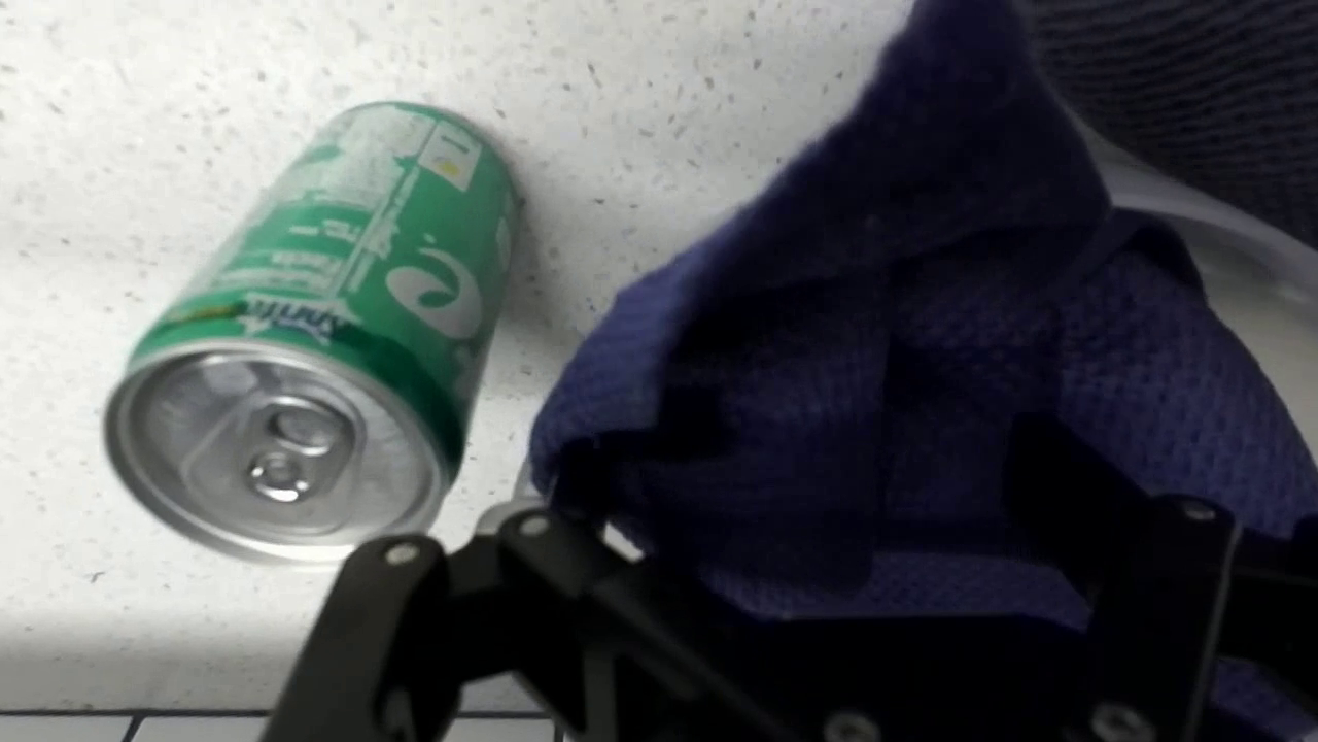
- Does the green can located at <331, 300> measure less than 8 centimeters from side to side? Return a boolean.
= True
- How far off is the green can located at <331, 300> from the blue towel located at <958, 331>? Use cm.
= 11.8
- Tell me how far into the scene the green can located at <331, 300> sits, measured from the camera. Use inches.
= 4.8
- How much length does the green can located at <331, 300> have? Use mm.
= 108
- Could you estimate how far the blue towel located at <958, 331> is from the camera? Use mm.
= 154
